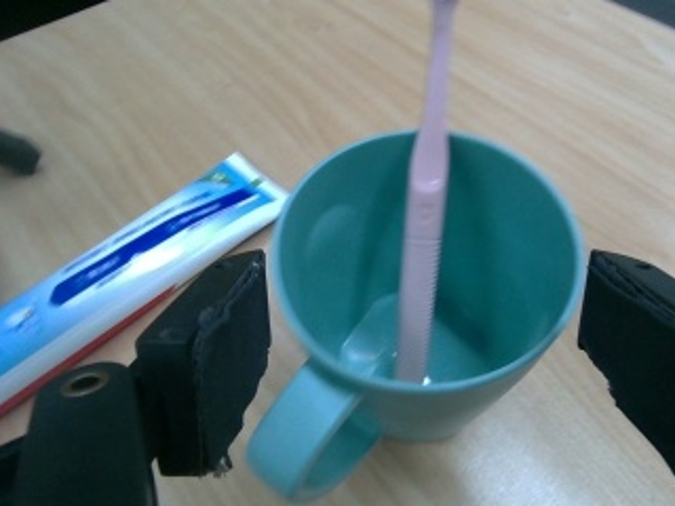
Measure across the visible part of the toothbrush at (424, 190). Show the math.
True size ~ 1.2 cm
Endpoints: (409, 189), (446, 193)
Apparent size = sqrt((446 - 409)**2 + (193 - 189)**2) = 37 px
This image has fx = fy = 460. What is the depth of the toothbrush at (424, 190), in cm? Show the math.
Depth = focal length * true size / apparent size = 460 * 1.2 / 37 = 14.9 cm
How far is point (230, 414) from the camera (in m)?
0.08
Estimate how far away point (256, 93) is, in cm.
32.3
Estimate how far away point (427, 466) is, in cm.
18.7
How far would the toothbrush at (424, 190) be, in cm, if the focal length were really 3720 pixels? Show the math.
Depth = focal length * true size / apparent size = 3720 * 1.2 / 37 = 120.6 cm
